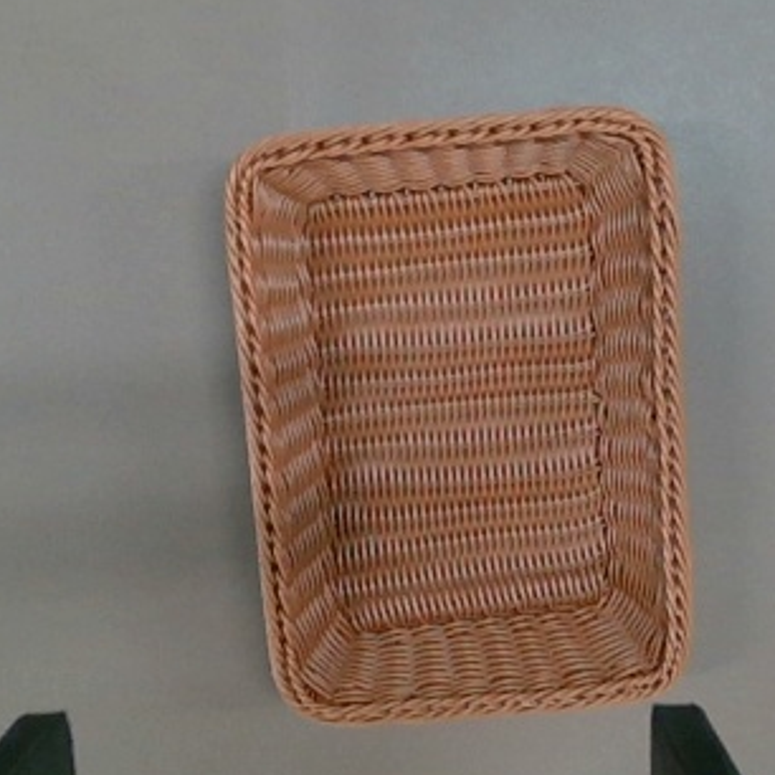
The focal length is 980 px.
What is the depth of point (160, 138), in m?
0.587
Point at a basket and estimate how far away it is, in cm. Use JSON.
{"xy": [454, 287], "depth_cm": 59.1}
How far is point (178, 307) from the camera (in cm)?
60.1
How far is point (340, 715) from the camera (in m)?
0.574
